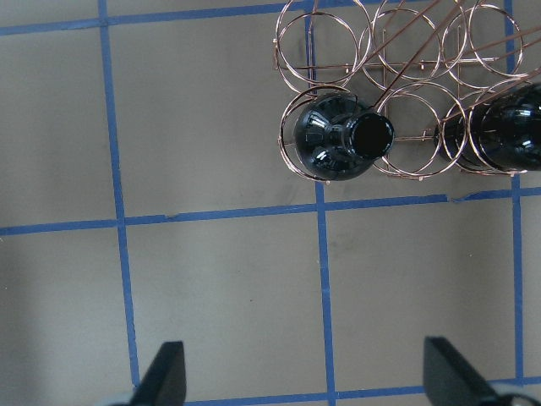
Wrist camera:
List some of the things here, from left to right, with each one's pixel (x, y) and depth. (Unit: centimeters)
1. dark glass bottle: [337, 136], 26.4 cm
2. copper wire rack: [450, 58], 45.8 cm
3. dark glass bottle: [506, 129], 32.2 cm

